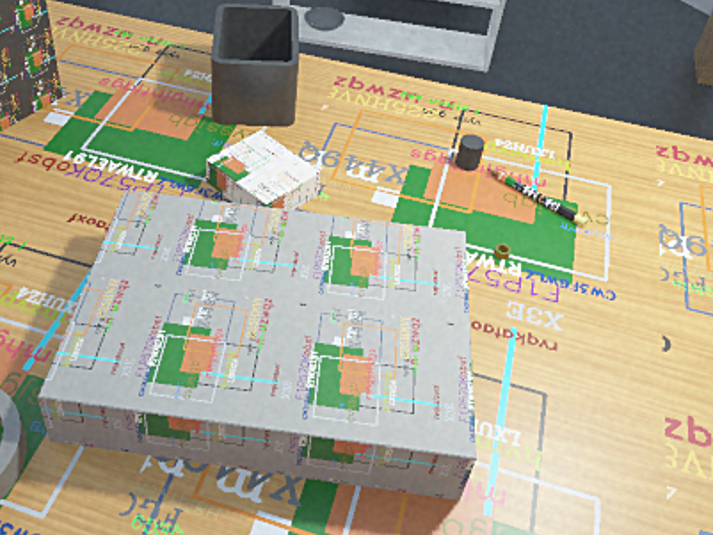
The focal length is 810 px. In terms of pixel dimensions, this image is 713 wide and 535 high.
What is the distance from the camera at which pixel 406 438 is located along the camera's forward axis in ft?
1.73

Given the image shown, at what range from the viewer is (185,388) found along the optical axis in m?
0.53

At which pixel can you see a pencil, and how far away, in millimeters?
[539,198], 778 millimeters

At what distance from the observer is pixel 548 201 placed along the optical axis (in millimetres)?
775

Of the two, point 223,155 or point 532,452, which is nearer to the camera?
point 532,452

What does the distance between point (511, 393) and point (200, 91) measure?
46.1cm

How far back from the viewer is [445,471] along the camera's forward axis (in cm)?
53.7

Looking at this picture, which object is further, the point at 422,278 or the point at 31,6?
the point at 31,6

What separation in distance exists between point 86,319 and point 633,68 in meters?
2.52

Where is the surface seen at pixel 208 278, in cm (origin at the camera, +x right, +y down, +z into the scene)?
(-11.0, 0.8, 60.0)

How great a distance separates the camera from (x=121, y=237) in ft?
2.03

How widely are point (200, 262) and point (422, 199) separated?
24.9cm

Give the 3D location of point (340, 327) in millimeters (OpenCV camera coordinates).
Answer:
(-12, 43, 582)

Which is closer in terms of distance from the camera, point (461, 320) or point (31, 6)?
point (461, 320)

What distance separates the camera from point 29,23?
28.96 inches

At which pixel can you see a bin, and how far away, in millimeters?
(255, 80), 780 millimeters

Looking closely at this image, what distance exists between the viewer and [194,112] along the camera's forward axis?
0.83m

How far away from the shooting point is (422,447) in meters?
0.52

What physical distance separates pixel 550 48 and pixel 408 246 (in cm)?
230.8
